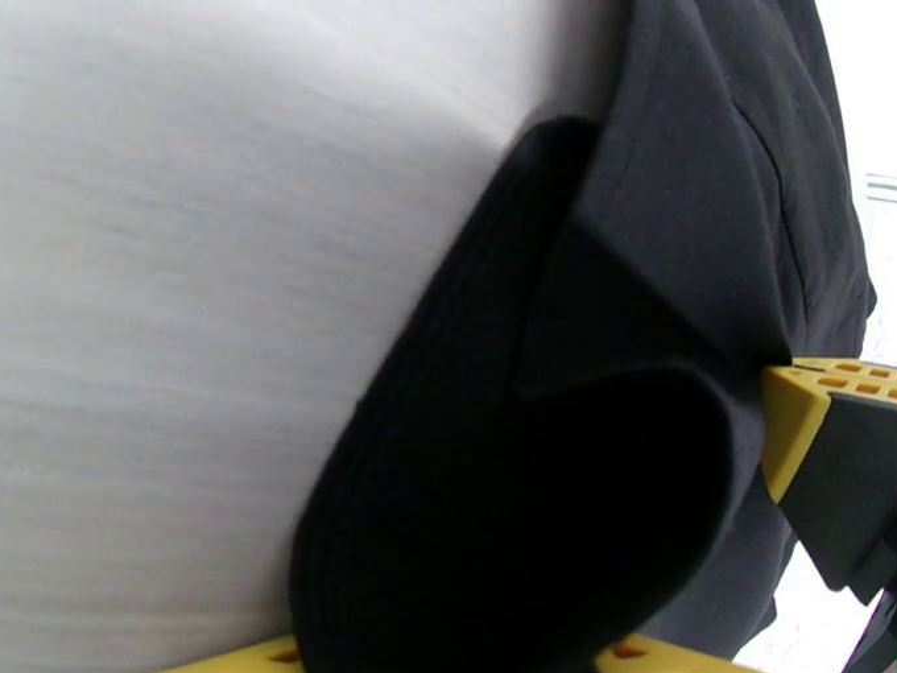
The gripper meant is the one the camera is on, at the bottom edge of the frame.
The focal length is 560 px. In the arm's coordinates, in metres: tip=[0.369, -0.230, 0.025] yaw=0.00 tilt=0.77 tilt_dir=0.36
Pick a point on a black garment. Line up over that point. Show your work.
Black garment: pixel (513, 528)
Going straight down, the gripper lands at: (433, 653)
Error right in the image ~ 0.019 m
Error up in the image ~ 0.020 m
Image right, in the arm's axes = (cos(yaw), sin(yaw)) = (cos(0.00), sin(0.00)) = (1.000, 0.000)
Image up, in the arm's axes = (-sin(yaw), cos(yaw)) = (0.000, 1.000)
Move = error right * image right + error up * image up = 0.019 * (1.000, 0.000) + 0.020 * (0.000, 1.000) = (0.019, 0.020) m
Target = tip + move = (0.369, -0.230) + (0.019, 0.020) = (0.388, -0.210) m
Length of the move = sqrt(0.019**2 + 0.020**2) = 0.028 m
Lined up before the move (within 0.02 m)? 0.028 >= 0.02, so no
